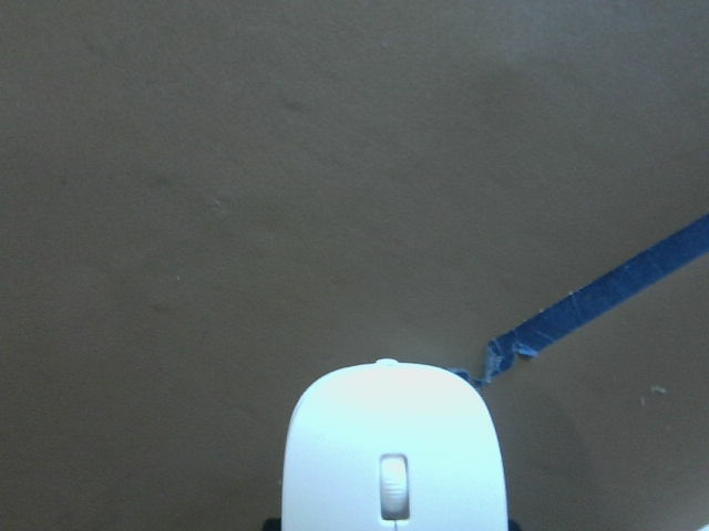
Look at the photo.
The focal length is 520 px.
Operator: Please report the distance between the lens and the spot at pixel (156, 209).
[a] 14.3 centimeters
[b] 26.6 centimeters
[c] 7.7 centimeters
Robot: a
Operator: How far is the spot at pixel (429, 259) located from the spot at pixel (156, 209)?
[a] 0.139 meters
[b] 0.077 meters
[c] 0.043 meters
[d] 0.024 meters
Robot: b
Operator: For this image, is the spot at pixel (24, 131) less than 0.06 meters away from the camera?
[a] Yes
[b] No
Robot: b
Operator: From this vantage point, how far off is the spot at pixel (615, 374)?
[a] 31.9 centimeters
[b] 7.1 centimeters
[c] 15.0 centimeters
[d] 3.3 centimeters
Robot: c
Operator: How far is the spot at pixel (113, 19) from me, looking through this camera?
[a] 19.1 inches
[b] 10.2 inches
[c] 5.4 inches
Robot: c
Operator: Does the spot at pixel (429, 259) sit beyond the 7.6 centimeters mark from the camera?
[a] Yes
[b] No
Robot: a
